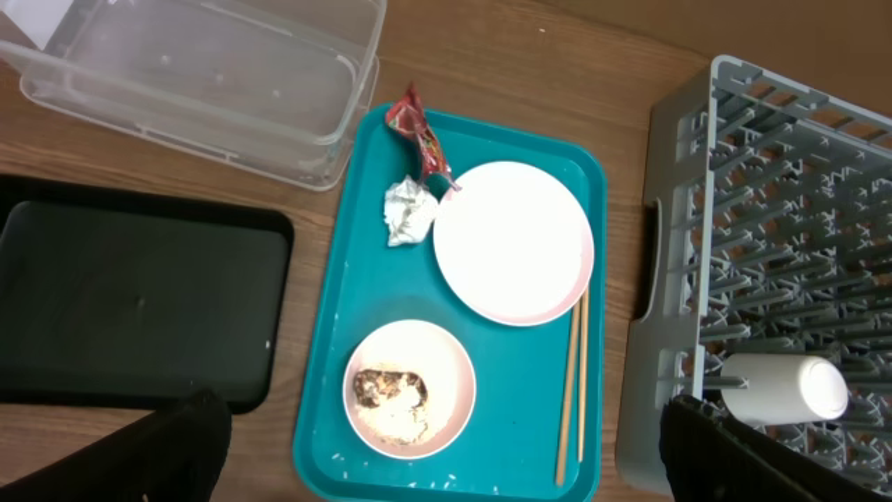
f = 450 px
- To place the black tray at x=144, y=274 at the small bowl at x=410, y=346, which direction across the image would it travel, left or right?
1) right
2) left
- 1
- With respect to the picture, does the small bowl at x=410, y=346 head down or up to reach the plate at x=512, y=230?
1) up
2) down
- 1
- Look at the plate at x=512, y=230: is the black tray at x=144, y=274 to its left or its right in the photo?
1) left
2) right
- 1
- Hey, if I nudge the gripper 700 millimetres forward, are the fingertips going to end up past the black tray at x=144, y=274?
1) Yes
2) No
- 1
